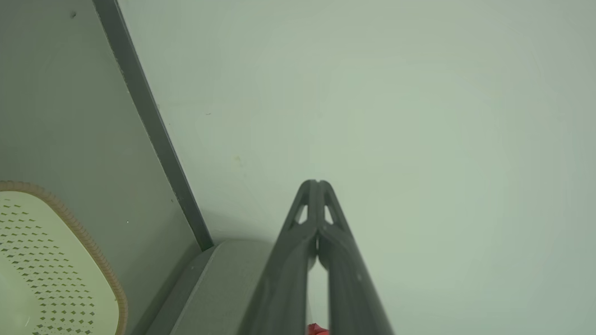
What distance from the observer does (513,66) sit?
16.99 inches

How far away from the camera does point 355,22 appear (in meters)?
0.48

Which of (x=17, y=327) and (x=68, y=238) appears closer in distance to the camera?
(x=68, y=238)

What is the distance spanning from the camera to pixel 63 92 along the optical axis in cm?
50.4

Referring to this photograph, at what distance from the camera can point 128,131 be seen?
617 mm

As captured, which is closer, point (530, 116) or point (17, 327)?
point (17, 327)

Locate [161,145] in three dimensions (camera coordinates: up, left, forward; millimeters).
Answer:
(51, 325, 667)

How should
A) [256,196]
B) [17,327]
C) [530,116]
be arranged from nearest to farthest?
1. [17,327]
2. [530,116]
3. [256,196]

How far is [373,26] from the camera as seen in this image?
0.47 m

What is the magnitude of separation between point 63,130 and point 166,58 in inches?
9.07

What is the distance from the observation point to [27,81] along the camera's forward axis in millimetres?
448

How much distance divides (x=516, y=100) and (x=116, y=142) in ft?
2.53

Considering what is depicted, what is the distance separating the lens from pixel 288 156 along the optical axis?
636 millimetres

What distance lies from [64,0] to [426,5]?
0.63m

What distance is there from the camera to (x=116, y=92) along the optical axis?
584 mm

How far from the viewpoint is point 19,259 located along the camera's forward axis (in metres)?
0.34

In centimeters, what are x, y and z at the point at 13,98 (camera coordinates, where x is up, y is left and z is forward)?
(10.8, 44.4, 42.7)

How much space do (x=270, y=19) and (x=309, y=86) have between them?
5.39 inches

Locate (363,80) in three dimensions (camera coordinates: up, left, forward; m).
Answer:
(0.163, -0.123, 0.511)

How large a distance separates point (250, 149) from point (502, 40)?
52.0 cm

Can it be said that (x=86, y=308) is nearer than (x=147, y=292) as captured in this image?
Yes

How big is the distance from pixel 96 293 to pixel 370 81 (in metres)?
0.55

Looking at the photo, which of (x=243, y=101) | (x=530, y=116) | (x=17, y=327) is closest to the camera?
(x=17, y=327)
